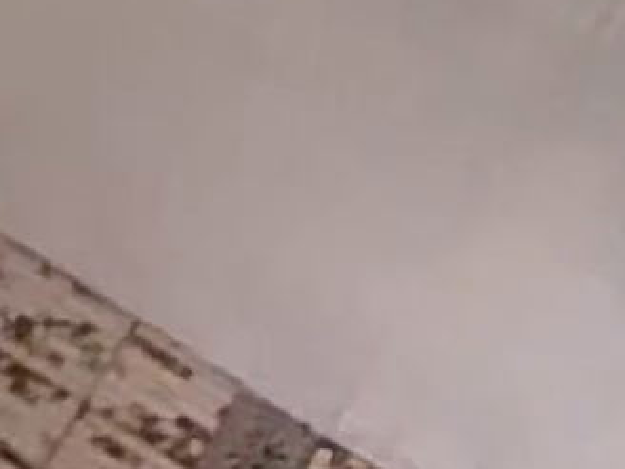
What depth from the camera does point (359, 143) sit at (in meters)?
1.480

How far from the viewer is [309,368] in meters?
1.511

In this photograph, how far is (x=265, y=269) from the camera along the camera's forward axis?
1508 millimetres

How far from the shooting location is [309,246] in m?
1.501

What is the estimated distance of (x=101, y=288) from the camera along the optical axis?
4.987 ft

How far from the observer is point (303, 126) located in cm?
148.0

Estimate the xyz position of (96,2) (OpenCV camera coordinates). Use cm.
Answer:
(-22.1, -23.7, 145.3)

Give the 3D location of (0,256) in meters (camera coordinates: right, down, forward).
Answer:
(-0.336, 0.024, 1.526)

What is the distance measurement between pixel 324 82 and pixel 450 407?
36.2 centimetres

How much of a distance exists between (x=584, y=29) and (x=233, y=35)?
1.017m

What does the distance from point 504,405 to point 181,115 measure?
17.68 inches

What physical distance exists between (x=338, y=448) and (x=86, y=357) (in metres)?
0.283

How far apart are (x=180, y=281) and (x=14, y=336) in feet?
0.613

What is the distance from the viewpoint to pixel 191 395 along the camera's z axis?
1504mm

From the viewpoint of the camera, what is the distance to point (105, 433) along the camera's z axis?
1493 millimetres

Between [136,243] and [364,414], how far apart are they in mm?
302

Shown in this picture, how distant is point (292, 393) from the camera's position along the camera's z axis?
1.512 meters

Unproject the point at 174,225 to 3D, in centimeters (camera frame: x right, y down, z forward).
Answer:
(-14.6, -0.9, 150.6)
